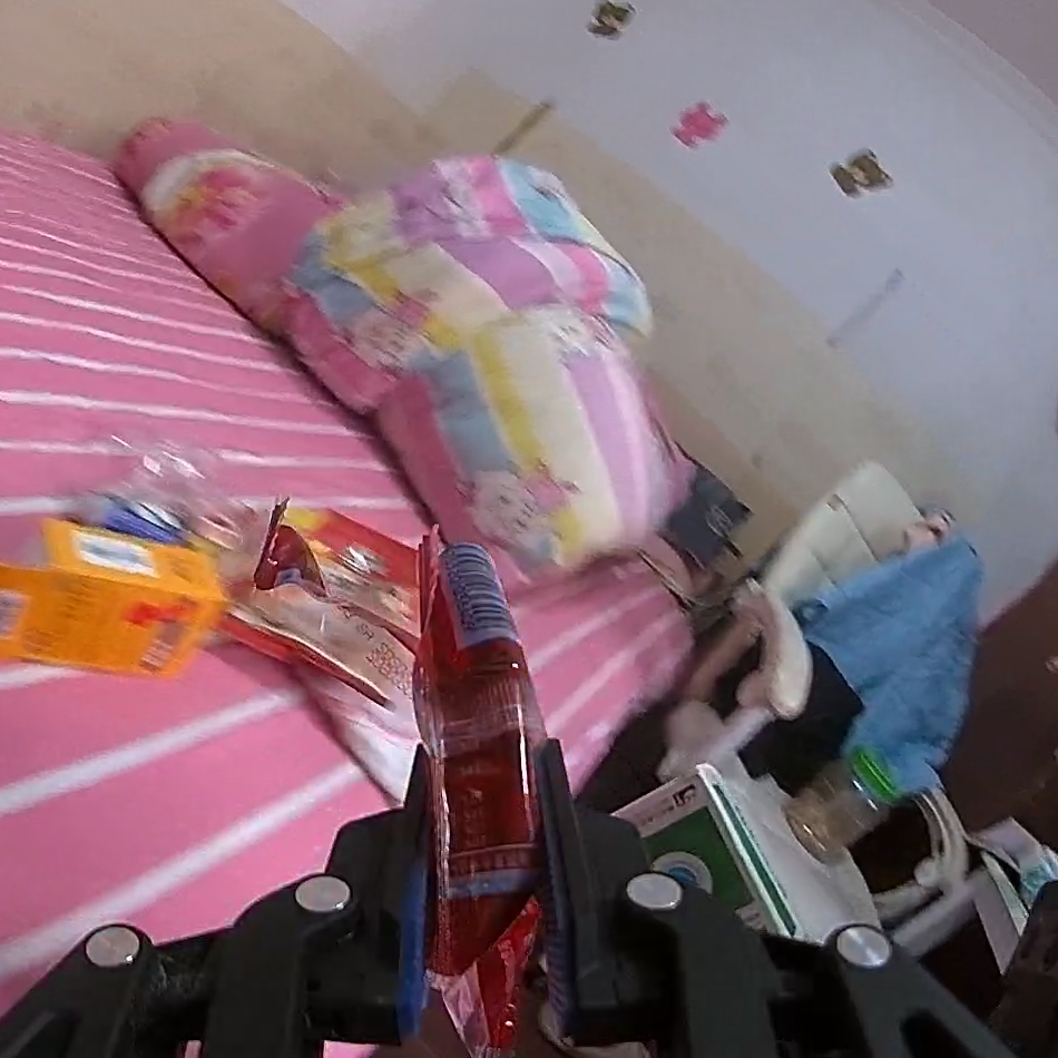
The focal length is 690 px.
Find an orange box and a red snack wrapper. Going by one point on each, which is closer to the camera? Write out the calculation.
Orange box: at (92, 614), depth ≈ 31.3 cm
Red snack wrapper: at (477, 714), depth ≈ 10.5 cm
Comparison: 10.5 < 31.3
Closer to the camera: red snack wrapper
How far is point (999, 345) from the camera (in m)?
1.423
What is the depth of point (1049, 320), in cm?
133.3
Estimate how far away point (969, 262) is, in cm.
141.4
